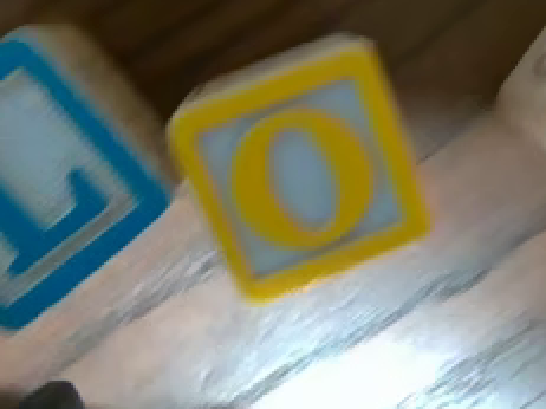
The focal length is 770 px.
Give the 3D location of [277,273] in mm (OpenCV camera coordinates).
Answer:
(1, 10, 111)

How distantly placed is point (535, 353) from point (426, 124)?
52 mm

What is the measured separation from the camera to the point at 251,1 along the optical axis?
0.13 meters

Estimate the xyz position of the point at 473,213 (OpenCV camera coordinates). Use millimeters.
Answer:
(38, 2, 140)

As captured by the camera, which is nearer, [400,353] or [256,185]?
[256,185]

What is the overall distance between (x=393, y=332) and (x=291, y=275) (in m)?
0.04

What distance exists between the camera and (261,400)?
148mm

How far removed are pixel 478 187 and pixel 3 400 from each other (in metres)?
0.09

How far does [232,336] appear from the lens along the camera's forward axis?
5.68 inches

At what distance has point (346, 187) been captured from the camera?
10.7 centimetres

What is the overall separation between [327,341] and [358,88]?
0.193 ft

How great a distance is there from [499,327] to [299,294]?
0.04 meters

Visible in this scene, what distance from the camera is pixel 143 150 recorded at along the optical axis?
0.356ft

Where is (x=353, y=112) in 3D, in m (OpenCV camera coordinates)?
(0.011, -0.013, 0.104)

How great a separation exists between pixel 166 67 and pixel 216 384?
58mm

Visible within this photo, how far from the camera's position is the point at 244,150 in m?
0.10

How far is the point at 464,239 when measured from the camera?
141 millimetres

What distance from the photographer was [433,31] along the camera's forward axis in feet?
0.43

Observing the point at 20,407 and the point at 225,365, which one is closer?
the point at 20,407

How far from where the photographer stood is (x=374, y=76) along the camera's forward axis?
0.10m

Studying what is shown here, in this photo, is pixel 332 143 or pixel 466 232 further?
pixel 466 232
